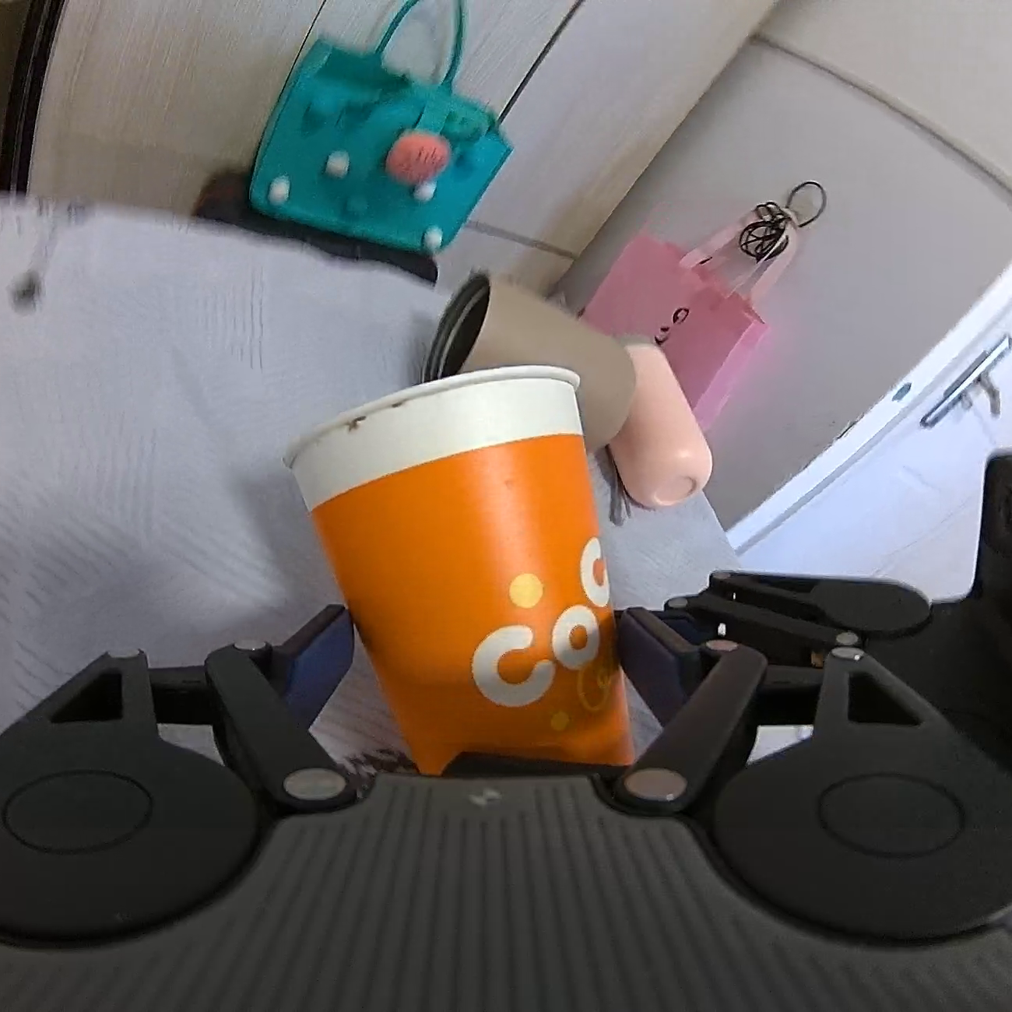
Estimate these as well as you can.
If you convert top-origin pixel y to y-up coordinates using y' = height - y, which has the larger y', the taupe cup at [493, 325] or the orange paper cup at [450, 500]? -> the taupe cup
Which of the orange paper cup at [450, 500] or the taupe cup at [493, 325] would a ball rolled straight from the camera at constant speed hit first, if aimed at each in turn? -> the orange paper cup
